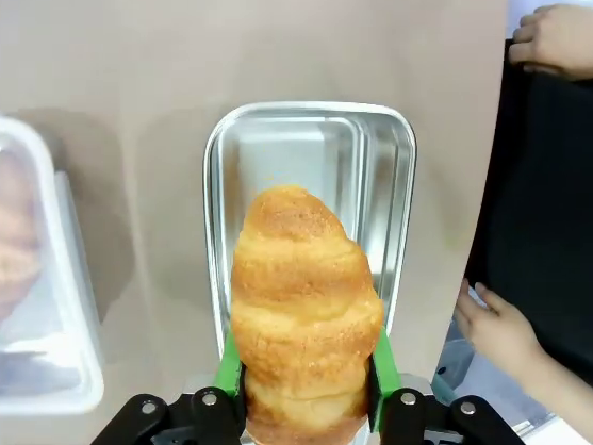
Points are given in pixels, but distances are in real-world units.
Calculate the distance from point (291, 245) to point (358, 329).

3.2 cm

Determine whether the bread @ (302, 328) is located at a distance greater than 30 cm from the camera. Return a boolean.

False

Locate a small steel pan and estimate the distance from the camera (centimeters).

(287, 147), 26.2 cm

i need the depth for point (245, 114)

19.3 cm

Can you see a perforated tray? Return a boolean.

False

